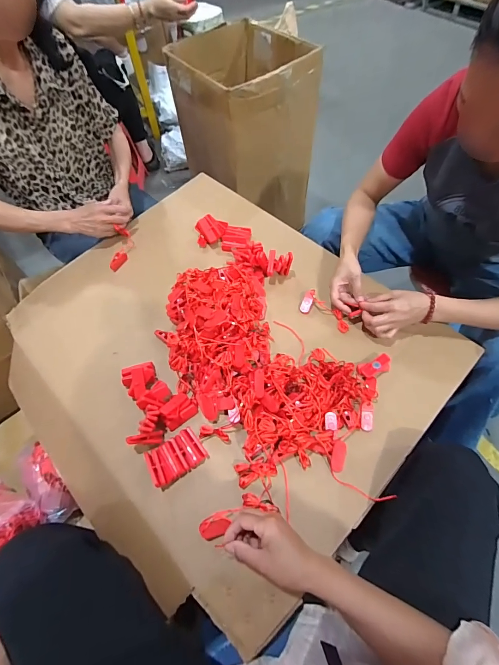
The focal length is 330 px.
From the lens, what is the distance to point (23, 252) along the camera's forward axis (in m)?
1.548

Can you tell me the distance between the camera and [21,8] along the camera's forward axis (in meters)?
0.610

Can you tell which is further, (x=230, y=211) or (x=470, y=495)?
(x=230, y=211)

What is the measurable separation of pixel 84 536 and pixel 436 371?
2.438ft

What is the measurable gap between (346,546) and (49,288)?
35.97 inches

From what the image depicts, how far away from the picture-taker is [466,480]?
48.0 cm

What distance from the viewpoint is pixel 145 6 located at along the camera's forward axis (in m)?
1.002

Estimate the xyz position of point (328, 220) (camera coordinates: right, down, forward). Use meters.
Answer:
(0.188, -0.267, 0.794)

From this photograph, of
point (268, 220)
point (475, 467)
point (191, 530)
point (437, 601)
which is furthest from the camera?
point (268, 220)

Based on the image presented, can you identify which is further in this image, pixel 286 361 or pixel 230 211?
pixel 230 211

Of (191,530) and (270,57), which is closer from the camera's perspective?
(191,530)

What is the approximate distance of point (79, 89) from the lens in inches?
32.88

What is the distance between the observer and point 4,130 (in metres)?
0.764

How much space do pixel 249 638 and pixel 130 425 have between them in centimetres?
37.3

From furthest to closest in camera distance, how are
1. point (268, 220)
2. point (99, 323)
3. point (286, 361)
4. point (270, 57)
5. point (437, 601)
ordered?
point (270, 57)
point (268, 220)
point (99, 323)
point (286, 361)
point (437, 601)

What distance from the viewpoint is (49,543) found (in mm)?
492

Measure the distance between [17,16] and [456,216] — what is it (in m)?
0.913

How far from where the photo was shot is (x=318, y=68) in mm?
932

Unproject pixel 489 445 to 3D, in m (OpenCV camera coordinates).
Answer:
(0.689, 0.326, 0.962)

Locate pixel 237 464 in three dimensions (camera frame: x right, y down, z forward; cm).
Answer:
(-1.9, 21.9, 55.3)

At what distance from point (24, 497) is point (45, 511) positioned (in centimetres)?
5.1

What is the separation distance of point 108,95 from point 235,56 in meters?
0.622

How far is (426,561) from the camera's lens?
46.2 cm
